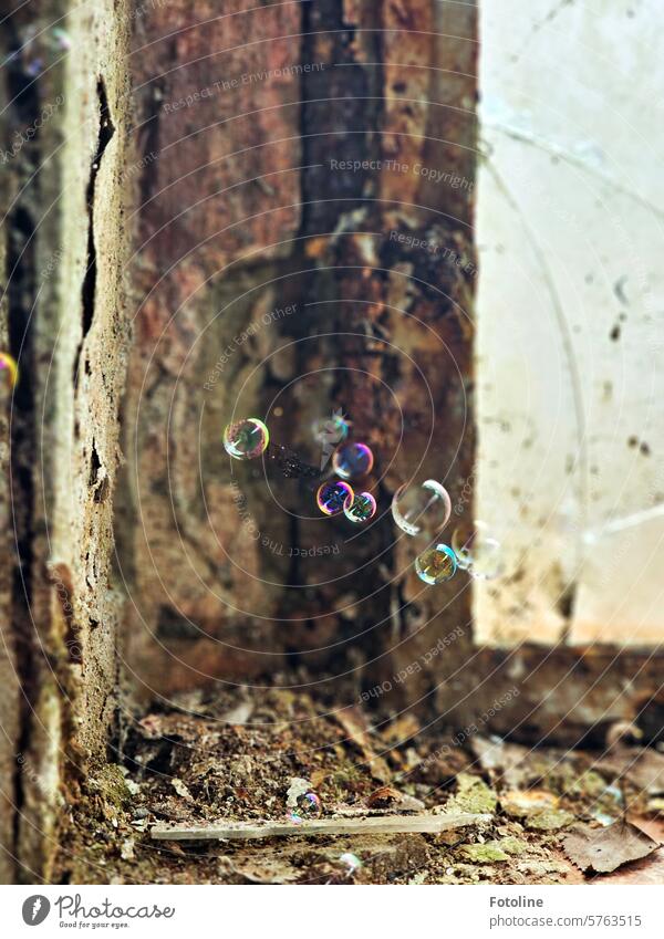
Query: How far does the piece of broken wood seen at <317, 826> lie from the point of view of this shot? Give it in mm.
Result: Roughly 496 millimetres
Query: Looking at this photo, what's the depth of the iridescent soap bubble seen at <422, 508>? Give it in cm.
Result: Roughly 60.0 centimetres
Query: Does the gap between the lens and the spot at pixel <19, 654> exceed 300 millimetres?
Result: Yes
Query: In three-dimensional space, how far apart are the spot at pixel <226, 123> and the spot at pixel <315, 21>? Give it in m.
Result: Roughly 0.064 metres
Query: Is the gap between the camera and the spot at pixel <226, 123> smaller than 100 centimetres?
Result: Yes
